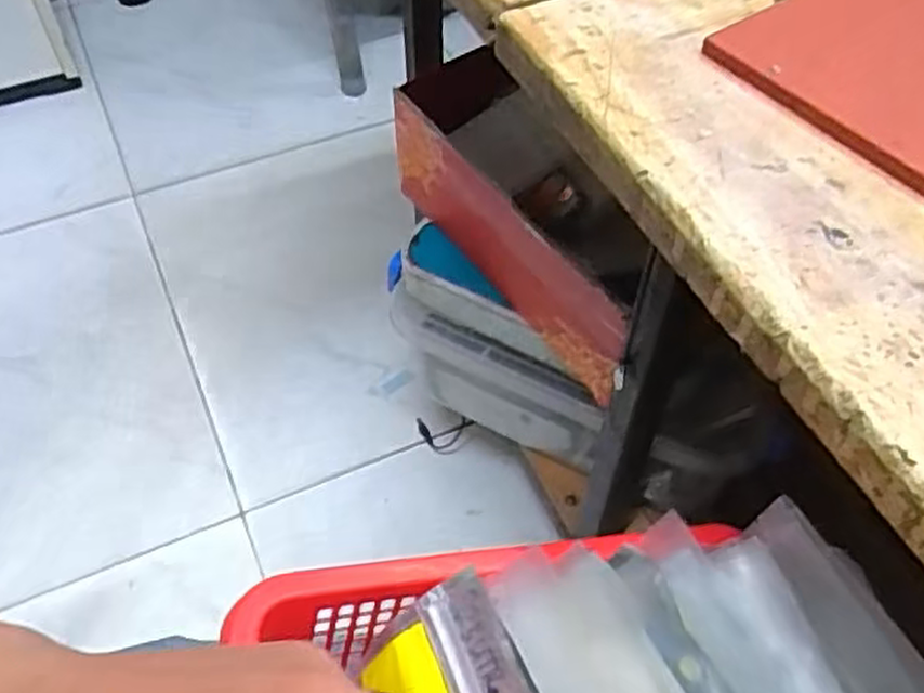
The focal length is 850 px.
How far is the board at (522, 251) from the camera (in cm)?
67.9
